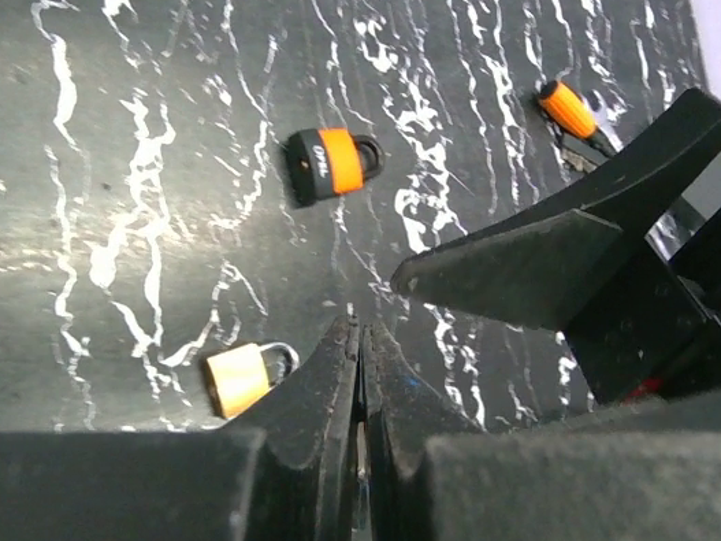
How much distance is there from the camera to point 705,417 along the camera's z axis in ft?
0.435

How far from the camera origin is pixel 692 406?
13.5cm

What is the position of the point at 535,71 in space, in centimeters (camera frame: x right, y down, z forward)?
(16.5, -18.7, 54.9)

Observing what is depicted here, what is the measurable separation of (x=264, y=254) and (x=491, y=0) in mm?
333

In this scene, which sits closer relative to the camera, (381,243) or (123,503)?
(123,503)

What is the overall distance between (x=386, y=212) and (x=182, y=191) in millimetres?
149

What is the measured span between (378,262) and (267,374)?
0.375 ft

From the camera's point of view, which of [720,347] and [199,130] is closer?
[720,347]

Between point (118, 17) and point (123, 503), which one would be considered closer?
point (123, 503)

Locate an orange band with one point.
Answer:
(333, 162)

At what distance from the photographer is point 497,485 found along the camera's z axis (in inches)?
1.27

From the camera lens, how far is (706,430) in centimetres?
13.1

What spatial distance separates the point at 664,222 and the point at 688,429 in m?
0.571

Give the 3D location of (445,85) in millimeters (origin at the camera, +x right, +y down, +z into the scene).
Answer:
(70, -152, 483)

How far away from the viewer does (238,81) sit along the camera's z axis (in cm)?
38.1

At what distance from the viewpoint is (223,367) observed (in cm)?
34.1

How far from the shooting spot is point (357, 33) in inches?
17.29

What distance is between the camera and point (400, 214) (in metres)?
0.439
